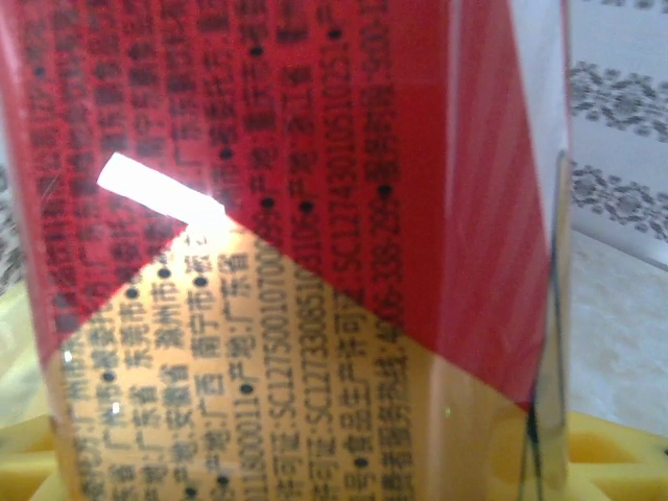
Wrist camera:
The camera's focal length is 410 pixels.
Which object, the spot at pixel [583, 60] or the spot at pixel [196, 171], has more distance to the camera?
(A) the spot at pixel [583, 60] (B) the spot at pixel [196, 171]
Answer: A
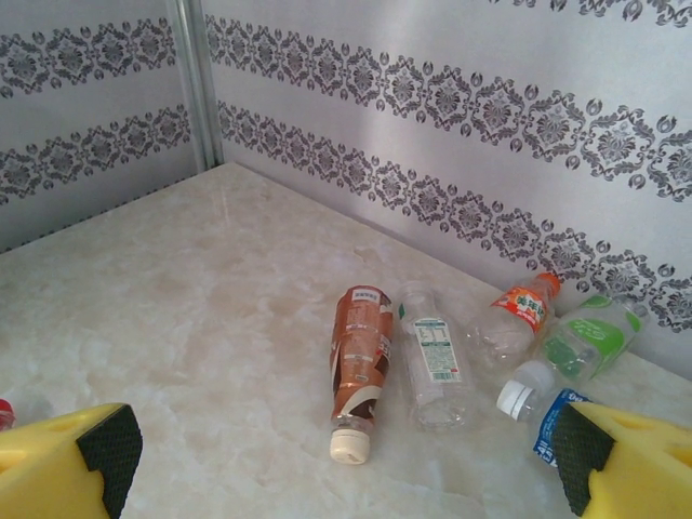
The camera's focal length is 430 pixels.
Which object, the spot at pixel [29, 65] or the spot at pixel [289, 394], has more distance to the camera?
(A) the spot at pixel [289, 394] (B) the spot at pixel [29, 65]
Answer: B
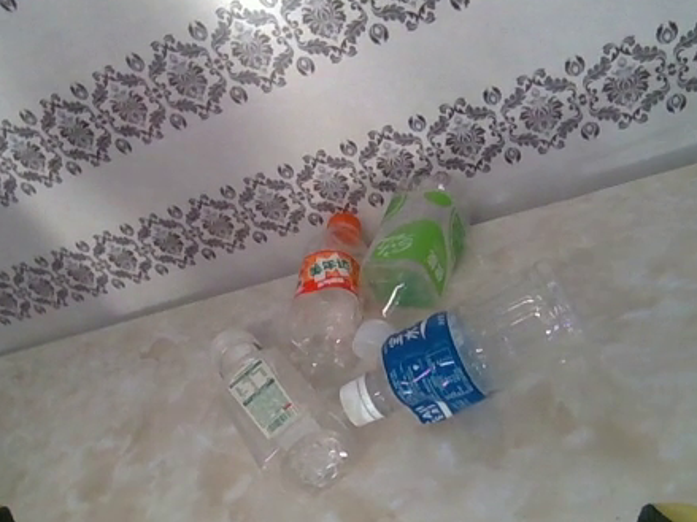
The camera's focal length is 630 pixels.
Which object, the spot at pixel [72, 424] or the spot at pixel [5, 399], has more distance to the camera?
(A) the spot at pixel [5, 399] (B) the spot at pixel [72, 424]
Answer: A
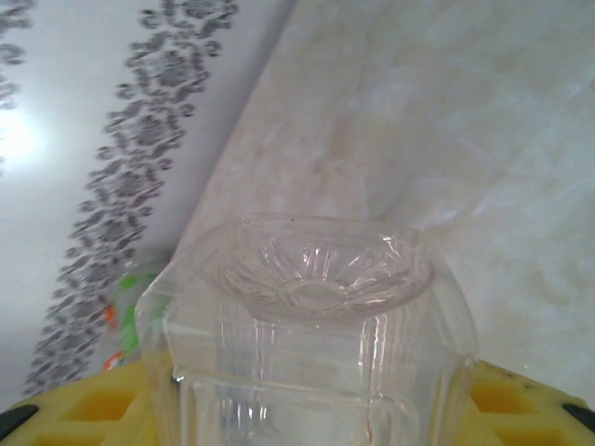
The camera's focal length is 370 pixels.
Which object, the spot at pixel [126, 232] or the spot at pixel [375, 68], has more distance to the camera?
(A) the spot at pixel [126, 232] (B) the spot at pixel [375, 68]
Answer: A
